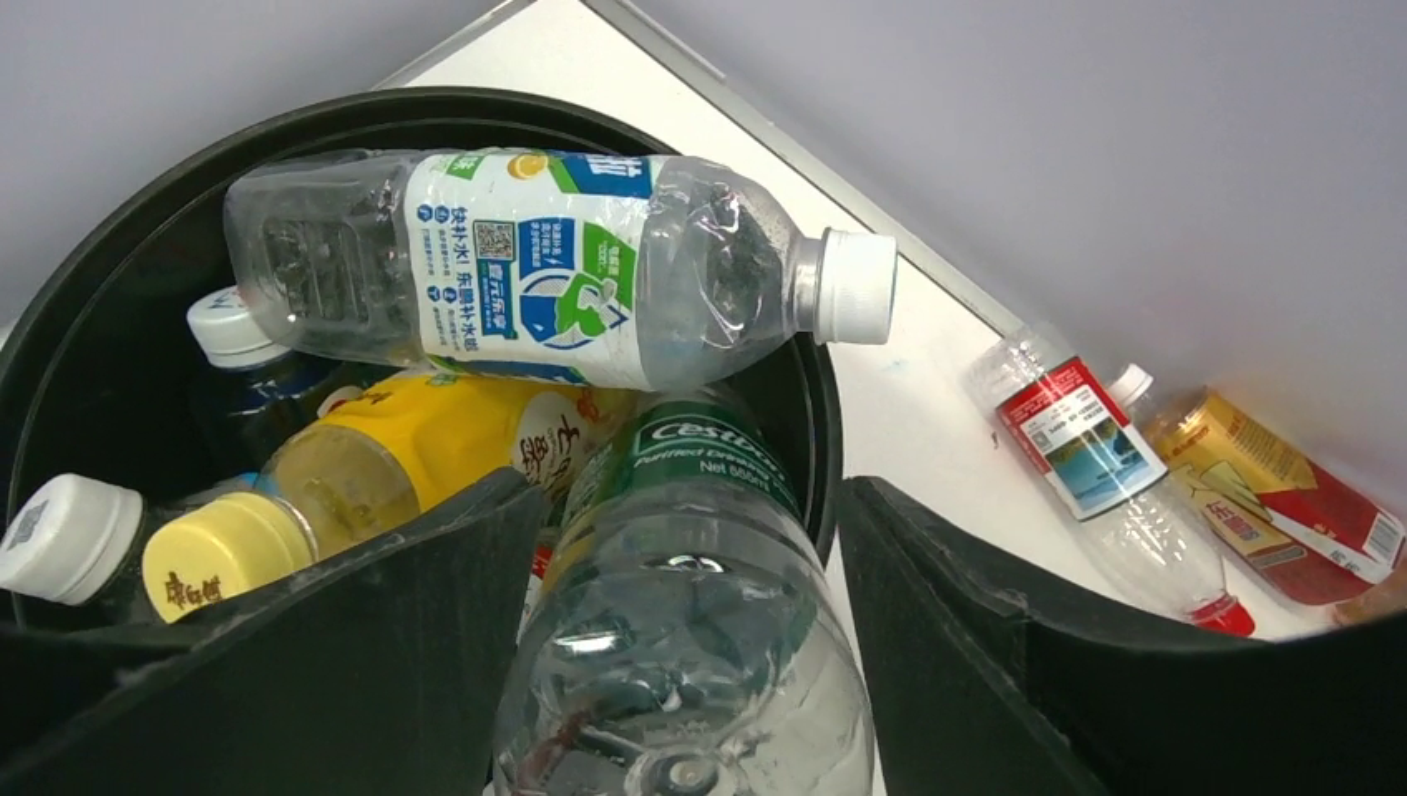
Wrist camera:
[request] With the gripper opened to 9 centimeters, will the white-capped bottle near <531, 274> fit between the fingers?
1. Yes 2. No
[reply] 1.
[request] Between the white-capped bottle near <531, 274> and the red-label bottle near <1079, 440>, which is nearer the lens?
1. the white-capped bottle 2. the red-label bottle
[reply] 1.
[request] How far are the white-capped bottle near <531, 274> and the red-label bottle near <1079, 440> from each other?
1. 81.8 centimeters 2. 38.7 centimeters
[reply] 2.
